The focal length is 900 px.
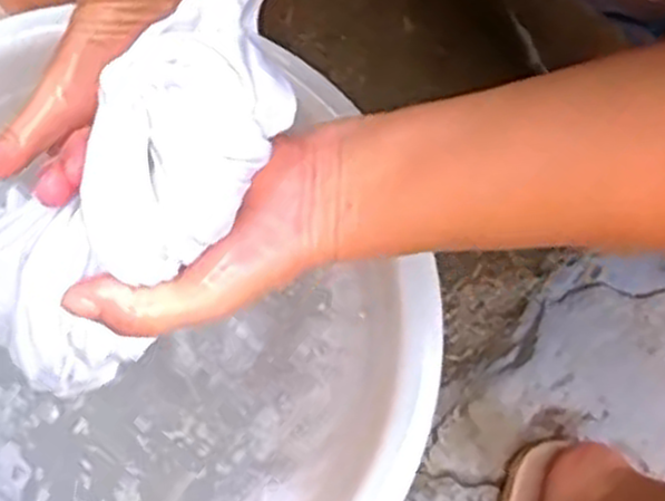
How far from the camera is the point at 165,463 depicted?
574 millimetres

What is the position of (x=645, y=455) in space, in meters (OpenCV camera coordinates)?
(0.243, 0.159, 0.716)

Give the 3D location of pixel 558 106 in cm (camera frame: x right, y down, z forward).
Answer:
(8.5, -5.4, 33.8)

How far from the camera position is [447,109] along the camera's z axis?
0.361 metres

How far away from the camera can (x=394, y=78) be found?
72.9cm

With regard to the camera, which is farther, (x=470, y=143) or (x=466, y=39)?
(x=466, y=39)

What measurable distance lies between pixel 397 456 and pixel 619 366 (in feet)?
0.921

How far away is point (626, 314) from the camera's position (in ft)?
2.384

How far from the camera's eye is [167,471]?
22.58 inches

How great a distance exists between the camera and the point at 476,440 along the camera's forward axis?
27.42 inches

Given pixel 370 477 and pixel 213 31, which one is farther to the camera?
pixel 370 477

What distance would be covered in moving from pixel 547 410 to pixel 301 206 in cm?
40.4

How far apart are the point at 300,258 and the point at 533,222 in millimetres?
95

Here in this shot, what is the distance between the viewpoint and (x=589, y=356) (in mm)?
716

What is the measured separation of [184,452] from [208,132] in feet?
1.040

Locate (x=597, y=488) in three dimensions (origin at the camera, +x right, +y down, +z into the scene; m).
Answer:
(0.180, 0.161, 0.627)

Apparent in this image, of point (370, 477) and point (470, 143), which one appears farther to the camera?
point (370, 477)

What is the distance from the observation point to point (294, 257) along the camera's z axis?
1.219ft

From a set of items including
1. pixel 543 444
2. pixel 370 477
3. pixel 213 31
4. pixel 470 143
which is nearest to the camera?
pixel 213 31

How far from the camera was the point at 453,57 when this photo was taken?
73.7 centimetres

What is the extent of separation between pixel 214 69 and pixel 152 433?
33.0 centimetres

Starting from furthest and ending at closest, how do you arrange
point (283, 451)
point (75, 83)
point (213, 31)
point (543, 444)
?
point (543, 444) → point (283, 451) → point (75, 83) → point (213, 31)

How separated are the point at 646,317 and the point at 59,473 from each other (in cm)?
46.1
